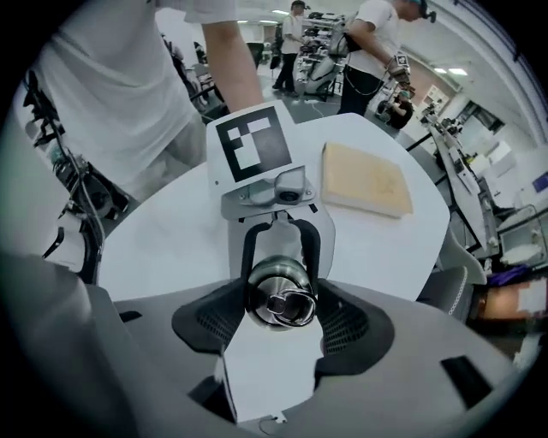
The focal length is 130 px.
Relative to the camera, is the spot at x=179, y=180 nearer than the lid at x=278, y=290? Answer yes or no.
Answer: no
